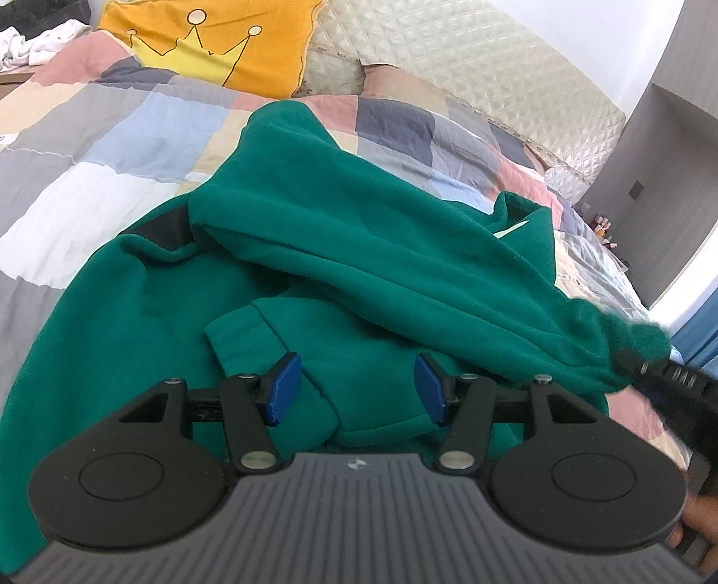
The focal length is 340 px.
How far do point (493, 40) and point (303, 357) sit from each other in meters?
1.07

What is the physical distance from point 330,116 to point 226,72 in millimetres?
269

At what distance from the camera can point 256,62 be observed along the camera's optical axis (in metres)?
0.62

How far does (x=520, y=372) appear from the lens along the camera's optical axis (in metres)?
0.20

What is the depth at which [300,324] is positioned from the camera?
0.663 ft

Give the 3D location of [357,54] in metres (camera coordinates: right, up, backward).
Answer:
(-0.001, 0.634, -0.780)

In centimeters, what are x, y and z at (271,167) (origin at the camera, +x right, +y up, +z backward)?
(-7.6, 10.3, -27.9)

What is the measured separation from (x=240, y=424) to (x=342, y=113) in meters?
0.66

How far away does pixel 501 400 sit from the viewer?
9.1cm

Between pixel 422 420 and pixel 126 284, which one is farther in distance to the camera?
pixel 126 284

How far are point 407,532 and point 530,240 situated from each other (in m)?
0.40

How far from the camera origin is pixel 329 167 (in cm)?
28.1

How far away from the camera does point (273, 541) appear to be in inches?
1.55

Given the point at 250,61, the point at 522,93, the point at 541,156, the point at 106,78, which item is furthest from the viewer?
the point at 541,156

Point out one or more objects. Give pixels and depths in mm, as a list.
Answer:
- green fleece sweatshirt (313, 251): 232 mm
- pastel patchwork quilt (90, 148): 313 mm

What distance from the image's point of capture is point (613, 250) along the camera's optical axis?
1.33 meters

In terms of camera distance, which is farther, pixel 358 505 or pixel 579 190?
pixel 579 190

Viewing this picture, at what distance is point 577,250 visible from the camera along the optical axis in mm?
742
